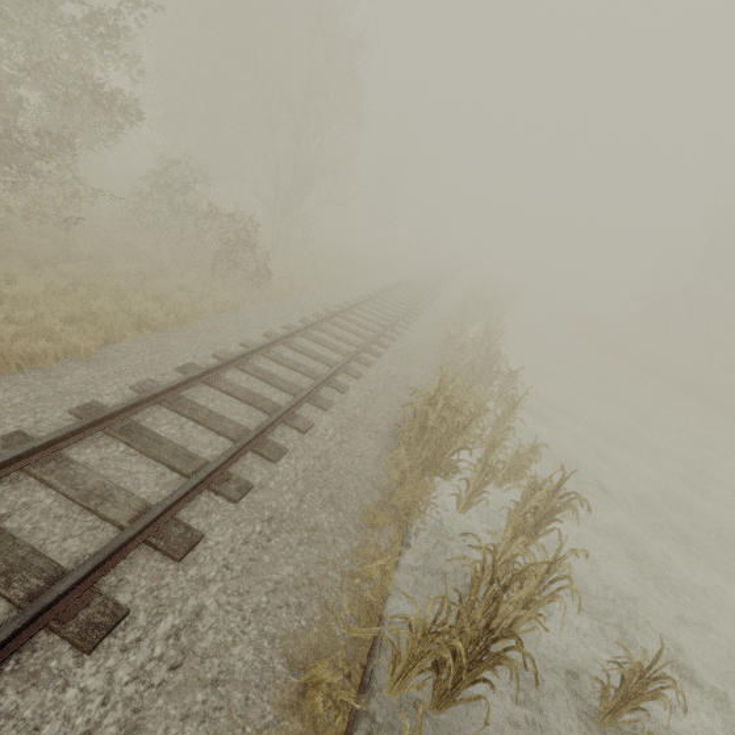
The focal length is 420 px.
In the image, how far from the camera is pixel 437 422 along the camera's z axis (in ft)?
25.4

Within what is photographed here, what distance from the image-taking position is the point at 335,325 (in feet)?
40.8

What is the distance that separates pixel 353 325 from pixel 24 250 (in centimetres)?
854

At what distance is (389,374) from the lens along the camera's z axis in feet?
35.5

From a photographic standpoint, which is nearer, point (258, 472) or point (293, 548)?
point (293, 548)

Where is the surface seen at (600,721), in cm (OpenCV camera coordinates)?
(269, 410, 489)

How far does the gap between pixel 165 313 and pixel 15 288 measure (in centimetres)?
273

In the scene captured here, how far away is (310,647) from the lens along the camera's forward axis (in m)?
3.94

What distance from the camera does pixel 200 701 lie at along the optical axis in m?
3.16

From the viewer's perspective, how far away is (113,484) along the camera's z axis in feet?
14.5

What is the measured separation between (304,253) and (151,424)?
18.8m

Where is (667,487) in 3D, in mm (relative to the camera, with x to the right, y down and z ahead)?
(9159, 3662, 13108)

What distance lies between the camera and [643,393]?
2493 centimetres

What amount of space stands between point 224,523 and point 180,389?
268cm

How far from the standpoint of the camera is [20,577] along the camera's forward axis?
3278 millimetres

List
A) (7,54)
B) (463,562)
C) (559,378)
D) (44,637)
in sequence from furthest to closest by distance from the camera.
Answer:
(559,378)
(7,54)
(463,562)
(44,637)

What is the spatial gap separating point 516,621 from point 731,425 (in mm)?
27996

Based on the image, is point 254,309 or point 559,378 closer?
point 254,309

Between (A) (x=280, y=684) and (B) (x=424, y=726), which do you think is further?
(B) (x=424, y=726)

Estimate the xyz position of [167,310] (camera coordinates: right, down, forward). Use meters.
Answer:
(-4.68, -1.32, 9.71)

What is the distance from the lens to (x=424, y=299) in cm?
2154

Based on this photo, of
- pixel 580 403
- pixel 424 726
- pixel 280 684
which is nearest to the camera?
pixel 280 684

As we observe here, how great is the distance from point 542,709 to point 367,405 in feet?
17.8
